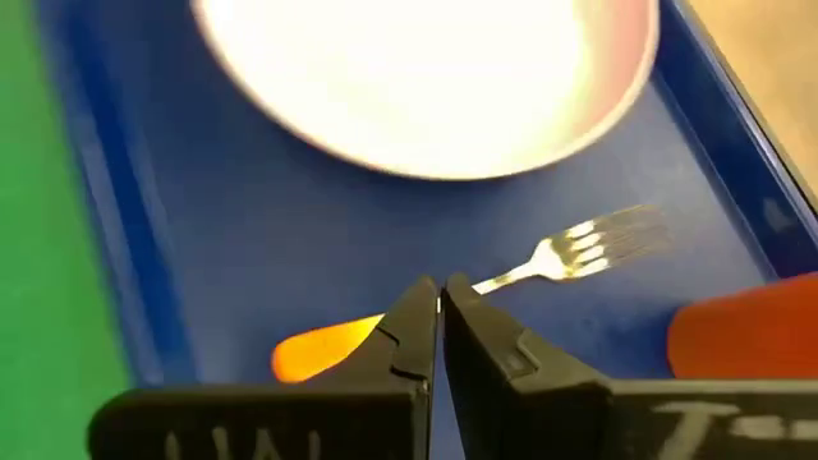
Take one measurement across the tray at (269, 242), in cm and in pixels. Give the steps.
True size ~ 36.3 cm
Opposite edges: (88, 192), (799, 192)
Size in pixels = 799 - 88 = 711 px
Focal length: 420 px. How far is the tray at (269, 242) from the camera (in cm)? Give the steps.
Distance from the camera = focal length * true size / size in pixels = 420 * 36.3 / 711 = 21.4 cm
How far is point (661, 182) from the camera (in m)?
0.234
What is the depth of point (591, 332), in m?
0.207
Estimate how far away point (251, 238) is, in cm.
19.7
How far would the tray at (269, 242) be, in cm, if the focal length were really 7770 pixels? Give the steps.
Distance from the camera = focal length * true size / size in pixels = 7770 * 36.3 / 711 = 396.7 cm
